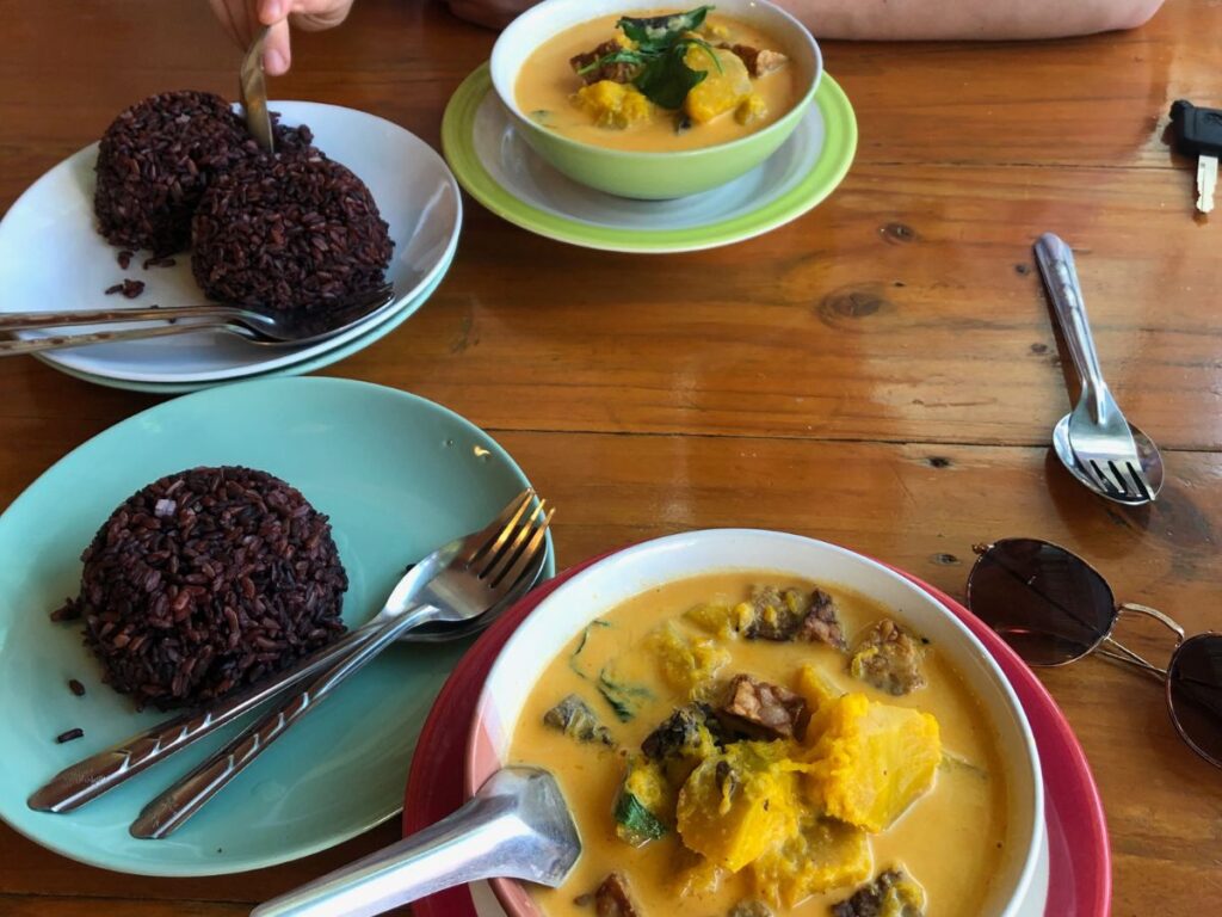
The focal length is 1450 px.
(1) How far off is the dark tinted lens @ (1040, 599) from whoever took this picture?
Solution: 50.9 centimetres
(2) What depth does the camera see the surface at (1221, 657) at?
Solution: 49.6 centimetres
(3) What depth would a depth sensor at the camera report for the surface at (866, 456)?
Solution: 57.4 centimetres
